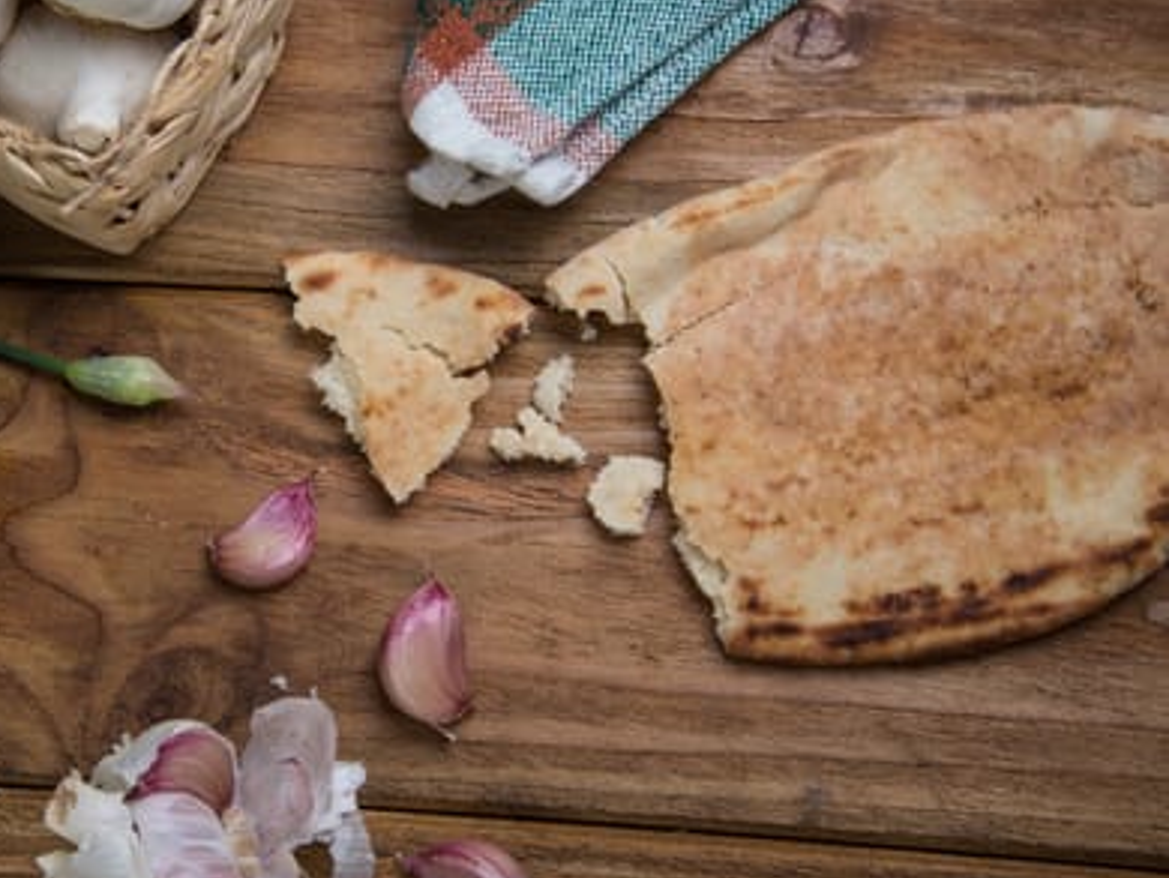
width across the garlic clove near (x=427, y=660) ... 1.7 cm
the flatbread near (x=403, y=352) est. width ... 4.7 cm
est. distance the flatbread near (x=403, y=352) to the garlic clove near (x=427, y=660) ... 6.3 cm
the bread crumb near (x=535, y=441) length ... 1.9 cm
